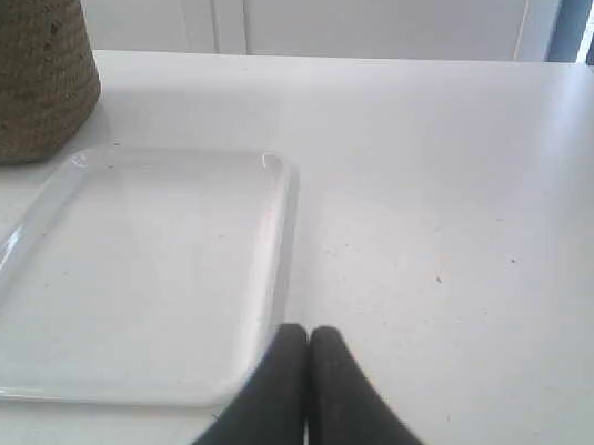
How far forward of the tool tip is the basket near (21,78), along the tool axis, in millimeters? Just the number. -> 338
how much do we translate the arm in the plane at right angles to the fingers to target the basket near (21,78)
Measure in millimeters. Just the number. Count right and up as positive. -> (-217, 25)
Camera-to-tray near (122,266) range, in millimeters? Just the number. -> 369
